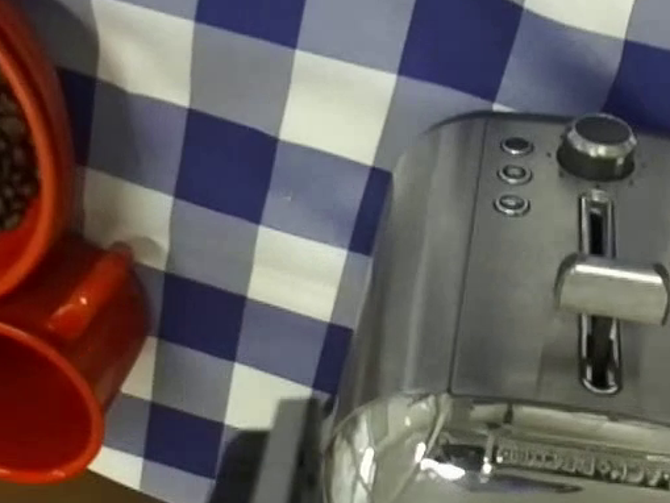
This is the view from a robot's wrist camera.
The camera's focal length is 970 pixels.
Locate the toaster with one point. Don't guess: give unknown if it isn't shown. (535, 357)
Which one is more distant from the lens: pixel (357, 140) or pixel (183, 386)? Pixel (183, 386).
